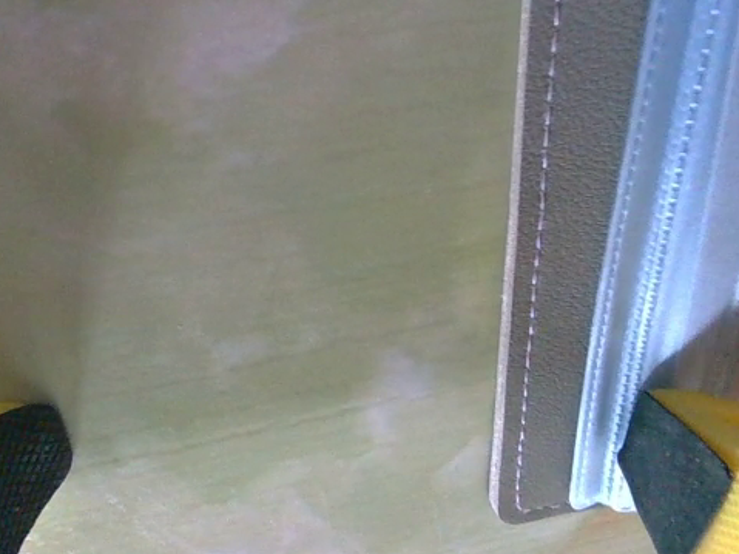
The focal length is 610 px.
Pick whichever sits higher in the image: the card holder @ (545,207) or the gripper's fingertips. The card holder @ (545,207)
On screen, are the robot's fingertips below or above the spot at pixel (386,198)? Below
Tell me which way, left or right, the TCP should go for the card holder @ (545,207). Right
